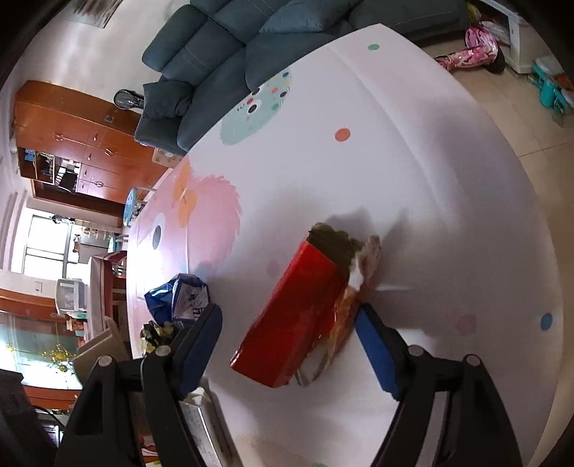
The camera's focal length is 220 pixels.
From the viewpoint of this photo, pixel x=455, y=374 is 5.5 cm away.
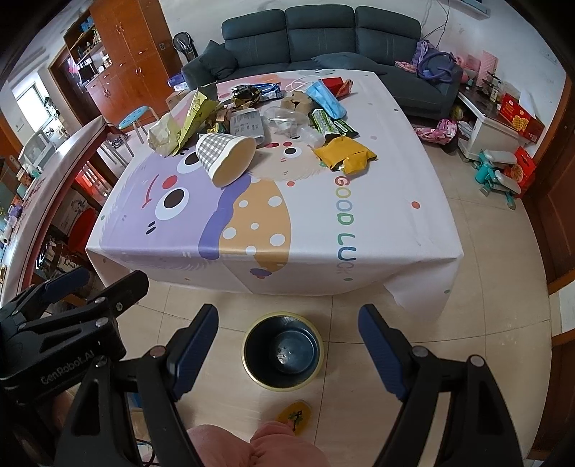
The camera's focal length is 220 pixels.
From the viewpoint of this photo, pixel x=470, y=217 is 94.8 cm away.
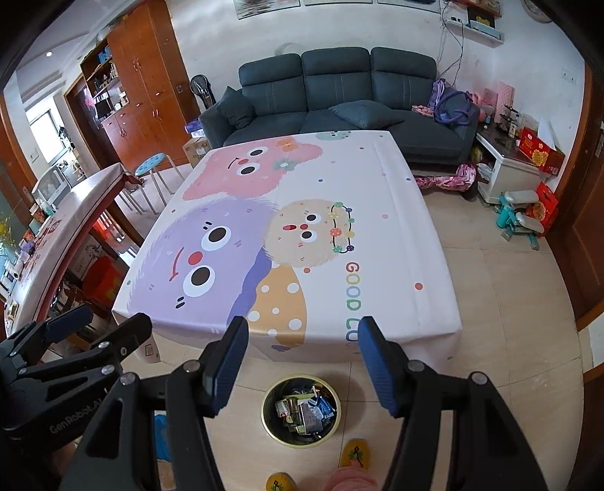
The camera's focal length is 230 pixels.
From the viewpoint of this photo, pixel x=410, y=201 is 42.9 cm away.
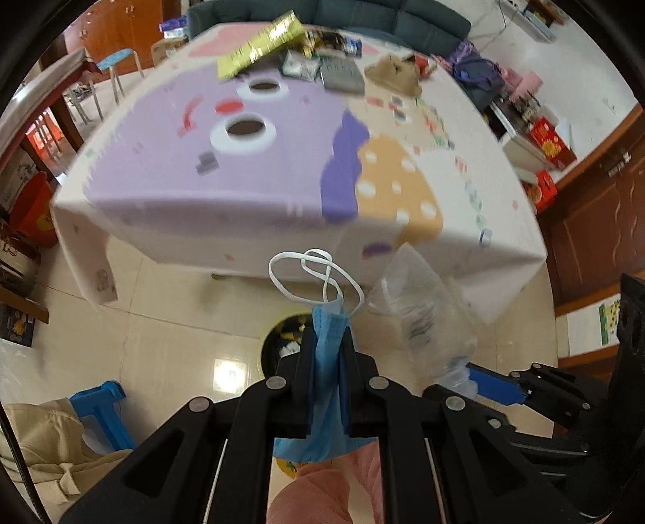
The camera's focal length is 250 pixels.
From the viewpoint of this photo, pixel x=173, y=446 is 4.8 cm away.
